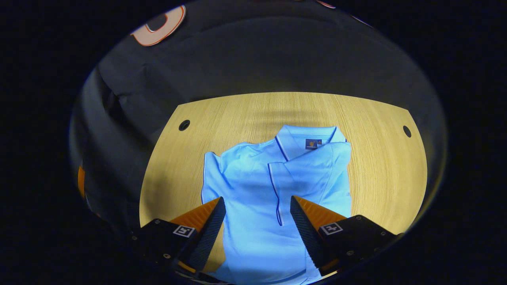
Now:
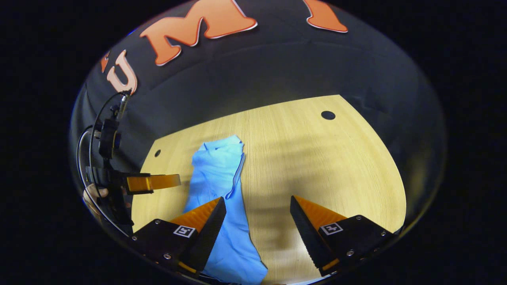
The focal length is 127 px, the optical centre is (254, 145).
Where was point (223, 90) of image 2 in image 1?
[333, 62]
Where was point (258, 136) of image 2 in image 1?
[361, 137]
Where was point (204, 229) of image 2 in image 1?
on the gripper
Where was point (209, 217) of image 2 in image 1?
on the gripper
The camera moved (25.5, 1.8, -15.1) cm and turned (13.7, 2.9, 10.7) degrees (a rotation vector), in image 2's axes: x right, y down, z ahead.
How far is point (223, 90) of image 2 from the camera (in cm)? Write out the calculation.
Match in image 1: (333, 62)
Lens distortion: too large to triangulate
Depth: about 41.5 cm
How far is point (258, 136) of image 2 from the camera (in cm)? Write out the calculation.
Match in image 1: (361, 137)
Lens distortion: too large to triangulate
Depth: about 41.9 cm
